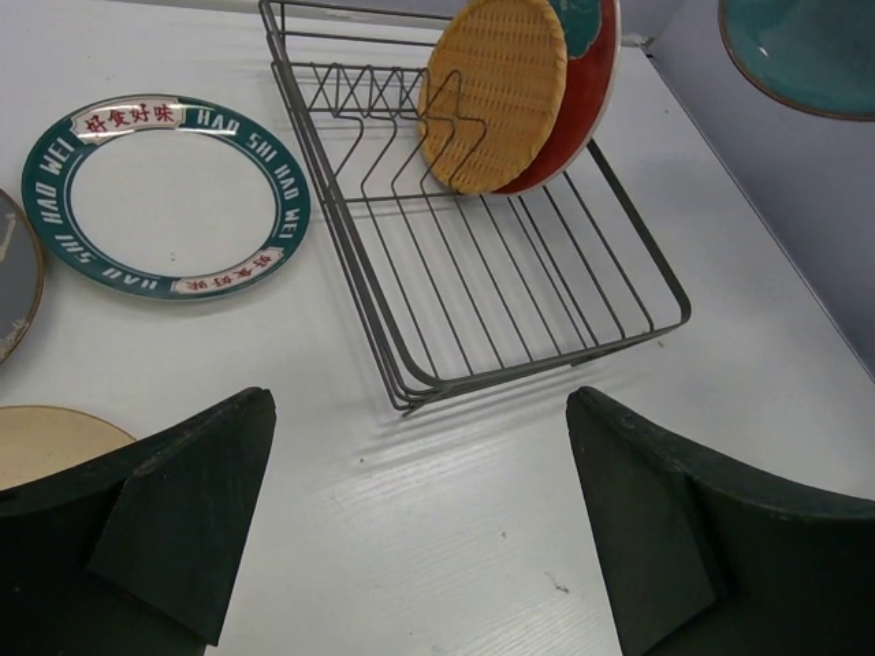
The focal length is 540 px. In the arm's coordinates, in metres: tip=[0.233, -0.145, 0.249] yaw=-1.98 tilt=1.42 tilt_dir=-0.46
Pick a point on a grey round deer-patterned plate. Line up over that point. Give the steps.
Grey round deer-patterned plate: at (22, 272)
Spot straight below the gripper: (308, 536)
Error right in the picture ≈ -0.205 m
Error up in the picture ≈ 0.150 m
Picture right, in the arm's axes = (cos(yaw), sin(yaw)) = (cos(-1.98), sin(-1.98)) = (-0.398, -0.917)
Picture up, in the arm's axes = (-sin(yaw), cos(yaw)) = (0.917, -0.398)
Move = error right × picture right + error up × picture up = -0.205 × (-0.398, -0.917) + 0.150 × (0.917, -0.398) = (0.219, 0.128) m
Goal = tip + move = (0.233, -0.145) + (0.219, 0.128) = (0.452, -0.017) m
Length of the move = √(0.219² + 0.128²) = 0.254 m
Lined up before the move (within 0.02 m)? 0.254 ≥ 0.02, so no
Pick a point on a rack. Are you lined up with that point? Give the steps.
Rack: at (481, 293)
Spot straight below the gripper: (308, 536)
Error right in the picture ≈ 0.131 m
Error up in the picture ≈ 0.217 m
Picture right, in the arm's axes = (cos(yaw), sin(yaw)) = (cos(-1.98), sin(-1.98)) = (-0.398, -0.917)
Picture up, in the arm's axes = (-sin(yaw), cos(yaw)) = (0.917, -0.398)
Move = error right × picture right + error up × picture up = 0.131 × (-0.398, -0.917) + 0.217 × (0.917, -0.398) = (0.147, -0.206) m
Goal = tip + move = (0.233, -0.145) + (0.147, -0.206) = (0.380, -0.351) m
Length of the move = √(0.147² + (-0.206)²) = 0.253 m
Lined up (within 0.02 m)? 0.253 ≥ 0.02, so no
